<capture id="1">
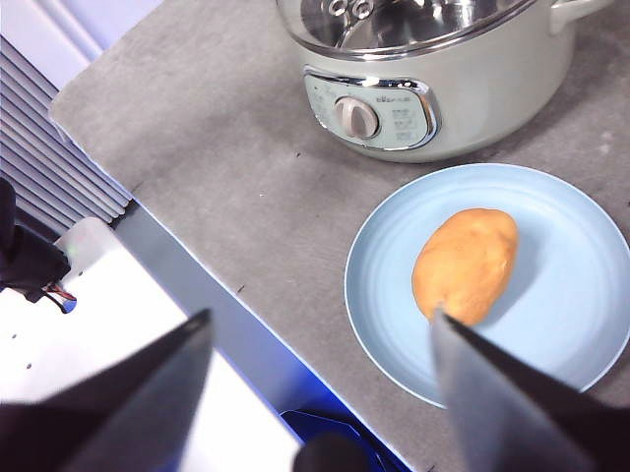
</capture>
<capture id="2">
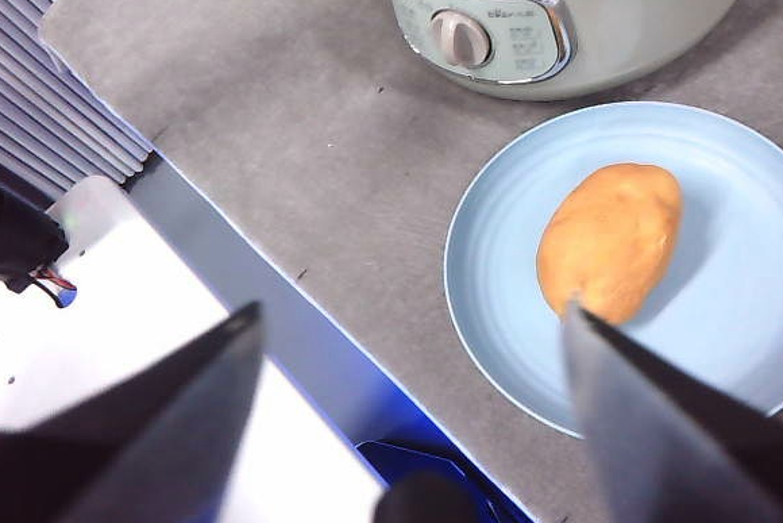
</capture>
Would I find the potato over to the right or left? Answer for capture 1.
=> right
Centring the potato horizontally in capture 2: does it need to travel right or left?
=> left
